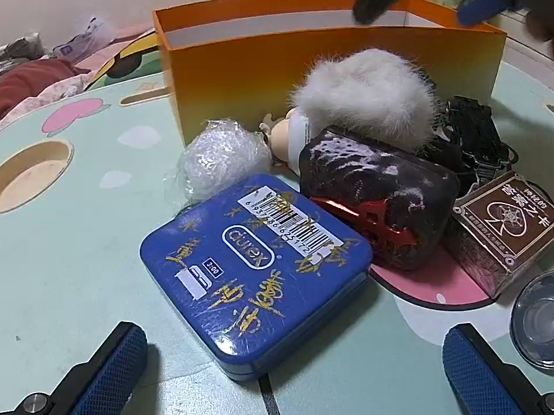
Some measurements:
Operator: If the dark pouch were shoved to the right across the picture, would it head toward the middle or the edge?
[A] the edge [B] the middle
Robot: A
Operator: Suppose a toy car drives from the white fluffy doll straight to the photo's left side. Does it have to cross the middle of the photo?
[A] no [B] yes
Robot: B
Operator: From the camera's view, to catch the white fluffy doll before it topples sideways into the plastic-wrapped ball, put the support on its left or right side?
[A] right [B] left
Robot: B
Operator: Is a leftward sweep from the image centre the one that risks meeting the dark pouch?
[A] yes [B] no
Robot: B
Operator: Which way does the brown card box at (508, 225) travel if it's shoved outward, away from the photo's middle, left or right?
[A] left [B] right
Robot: B
